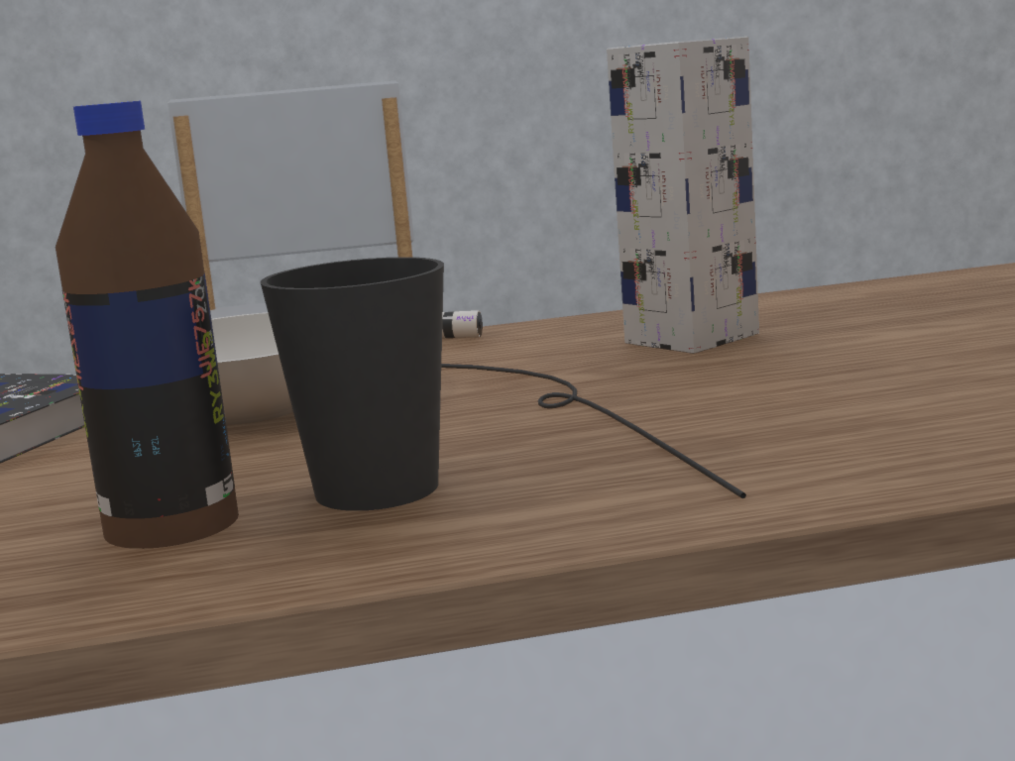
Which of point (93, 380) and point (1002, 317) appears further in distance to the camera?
point (1002, 317)

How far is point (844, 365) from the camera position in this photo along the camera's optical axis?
0.830 meters

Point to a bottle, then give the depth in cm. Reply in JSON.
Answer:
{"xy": [143, 343], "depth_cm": 58.0}

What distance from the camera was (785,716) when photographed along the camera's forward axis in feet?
5.522

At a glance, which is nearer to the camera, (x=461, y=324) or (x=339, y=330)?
(x=339, y=330)

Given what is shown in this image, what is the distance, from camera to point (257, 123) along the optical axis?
2.349m

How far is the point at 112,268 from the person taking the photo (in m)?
0.570

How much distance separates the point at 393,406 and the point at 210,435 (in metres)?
0.087

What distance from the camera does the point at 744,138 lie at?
0.901m

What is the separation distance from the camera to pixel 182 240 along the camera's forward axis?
586mm

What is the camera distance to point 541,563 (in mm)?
544

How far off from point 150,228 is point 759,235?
3579mm

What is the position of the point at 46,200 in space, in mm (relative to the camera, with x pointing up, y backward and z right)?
(526, -3742, -1349)

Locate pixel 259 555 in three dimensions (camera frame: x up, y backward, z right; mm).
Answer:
(-79, -581, -113)

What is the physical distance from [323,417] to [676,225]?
35.8 cm

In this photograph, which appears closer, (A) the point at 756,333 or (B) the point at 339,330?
(B) the point at 339,330

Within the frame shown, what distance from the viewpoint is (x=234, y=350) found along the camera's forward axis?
0.902 meters
